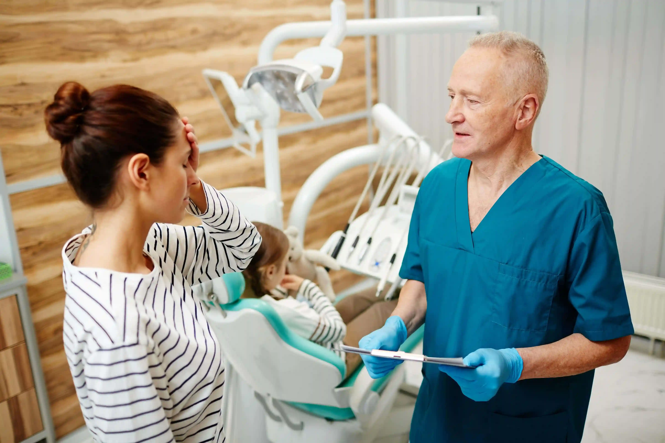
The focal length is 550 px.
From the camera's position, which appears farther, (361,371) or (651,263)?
(651,263)

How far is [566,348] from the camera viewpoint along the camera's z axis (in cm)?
112

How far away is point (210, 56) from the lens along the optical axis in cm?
258

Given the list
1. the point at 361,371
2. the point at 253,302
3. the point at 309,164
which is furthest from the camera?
the point at 309,164

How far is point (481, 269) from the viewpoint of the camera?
1.21 m

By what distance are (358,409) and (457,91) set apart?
108 centimetres

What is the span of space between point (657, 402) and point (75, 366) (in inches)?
99.9

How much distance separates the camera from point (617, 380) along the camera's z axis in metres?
2.67

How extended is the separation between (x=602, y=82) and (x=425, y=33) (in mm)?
1145

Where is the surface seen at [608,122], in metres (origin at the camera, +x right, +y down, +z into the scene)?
(1.40, -0.50, 2.80)

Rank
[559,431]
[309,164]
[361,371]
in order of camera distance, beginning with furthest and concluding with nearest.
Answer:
[309,164] > [361,371] > [559,431]

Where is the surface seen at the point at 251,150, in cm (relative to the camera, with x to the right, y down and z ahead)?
(-38, -33, 260)

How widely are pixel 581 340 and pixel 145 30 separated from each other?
203cm

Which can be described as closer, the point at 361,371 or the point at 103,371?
the point at 103,371

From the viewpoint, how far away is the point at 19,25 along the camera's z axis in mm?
1920

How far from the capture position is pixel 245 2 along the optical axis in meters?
2.70

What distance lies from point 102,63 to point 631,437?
262 centimetres

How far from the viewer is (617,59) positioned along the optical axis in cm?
271

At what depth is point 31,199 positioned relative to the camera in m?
2.05

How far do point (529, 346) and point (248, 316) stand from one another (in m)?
0.74

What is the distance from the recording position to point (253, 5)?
2740 mm

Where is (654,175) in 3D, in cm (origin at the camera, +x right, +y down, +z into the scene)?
(159, -23, 273)

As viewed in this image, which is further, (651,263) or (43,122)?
(651,263)
